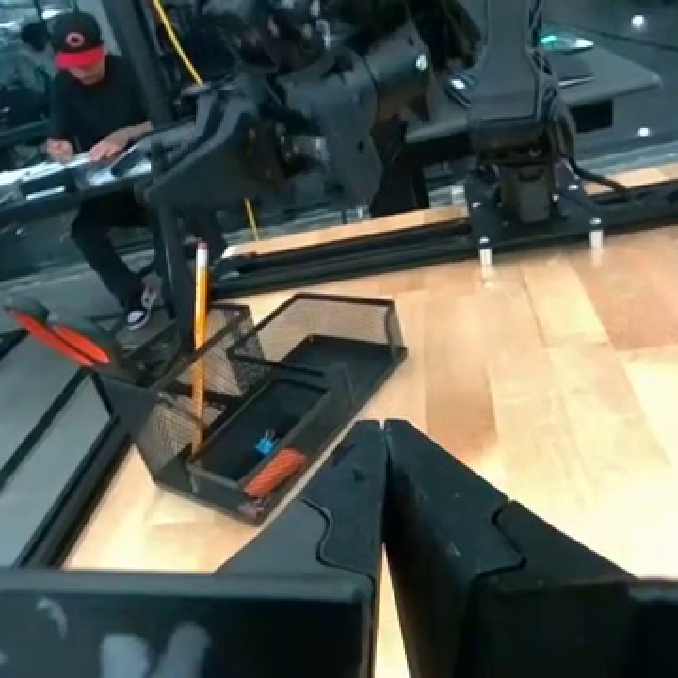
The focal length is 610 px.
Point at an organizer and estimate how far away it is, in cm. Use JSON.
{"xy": [290, 370], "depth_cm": 46.1}
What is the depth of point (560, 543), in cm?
6.3
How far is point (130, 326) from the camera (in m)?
2.676
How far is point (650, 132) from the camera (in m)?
3.173
